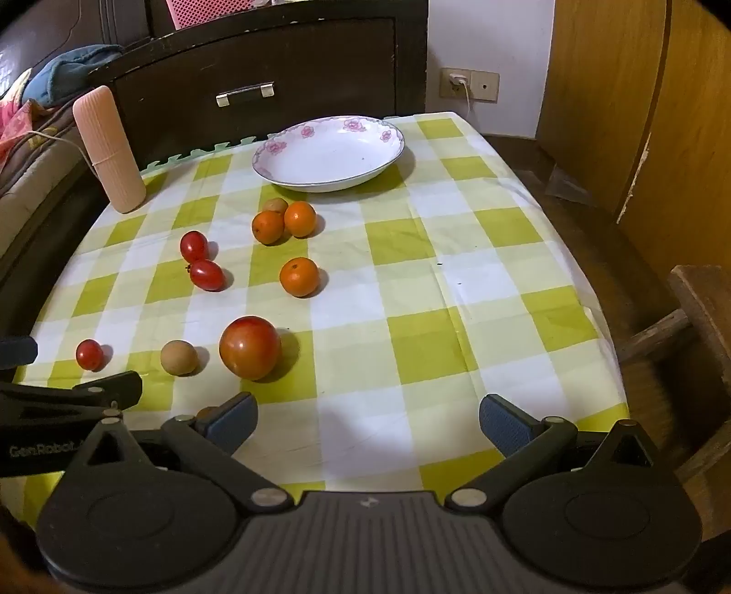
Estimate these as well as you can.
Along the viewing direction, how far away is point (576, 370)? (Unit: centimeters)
It's about 22.1 cm away.
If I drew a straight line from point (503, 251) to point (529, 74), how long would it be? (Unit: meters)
About 0.842 m, straight-line.
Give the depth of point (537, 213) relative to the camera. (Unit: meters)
Maybe 0.328 m.
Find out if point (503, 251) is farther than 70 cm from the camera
No.
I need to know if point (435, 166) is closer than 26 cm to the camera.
No.
